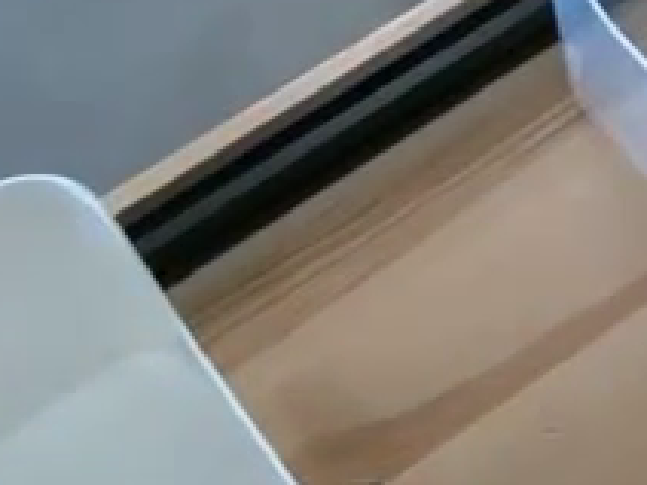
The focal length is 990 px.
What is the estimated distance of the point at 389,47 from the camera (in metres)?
0.34

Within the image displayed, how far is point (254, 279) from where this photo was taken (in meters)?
0.32

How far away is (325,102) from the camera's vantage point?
0.33m

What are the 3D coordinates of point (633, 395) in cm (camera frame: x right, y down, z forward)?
(8.8, 4.3, 27.1)

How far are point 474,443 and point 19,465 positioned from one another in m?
0.13

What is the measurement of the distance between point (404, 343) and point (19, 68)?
146.5cm

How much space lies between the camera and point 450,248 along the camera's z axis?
31.0cm

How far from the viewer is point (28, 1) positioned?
1.72 m

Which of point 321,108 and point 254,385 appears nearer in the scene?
point 254,385

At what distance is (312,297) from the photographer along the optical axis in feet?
1.02

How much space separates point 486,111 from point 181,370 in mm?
131

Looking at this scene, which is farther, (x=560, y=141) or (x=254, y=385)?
(x=560, y=141)

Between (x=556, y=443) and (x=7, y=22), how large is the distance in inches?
62.59

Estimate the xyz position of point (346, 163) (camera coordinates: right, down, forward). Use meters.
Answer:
(0.009, -0.025, 0.332)

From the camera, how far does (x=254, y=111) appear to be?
351mm

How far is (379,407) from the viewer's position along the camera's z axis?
0.942ft

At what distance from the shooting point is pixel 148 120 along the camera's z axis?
1.54m

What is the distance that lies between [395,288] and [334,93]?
0.227 ft

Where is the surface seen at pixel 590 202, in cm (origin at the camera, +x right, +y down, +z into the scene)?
(8.4, -1.3, 30.7)

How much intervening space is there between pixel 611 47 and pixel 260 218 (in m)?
0.12
